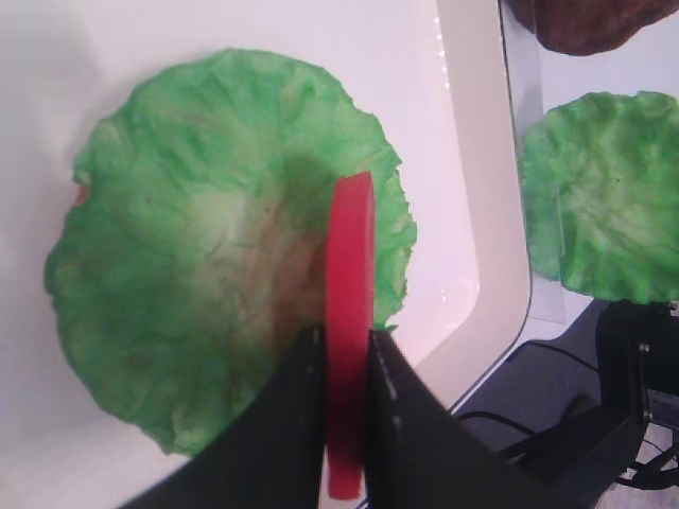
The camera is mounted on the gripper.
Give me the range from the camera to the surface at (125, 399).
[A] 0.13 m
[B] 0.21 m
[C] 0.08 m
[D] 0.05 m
[A] 0.13 m
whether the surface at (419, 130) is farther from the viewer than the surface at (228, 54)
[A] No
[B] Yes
[B] Yes
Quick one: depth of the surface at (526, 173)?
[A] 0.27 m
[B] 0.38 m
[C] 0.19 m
[A] 0.27 m
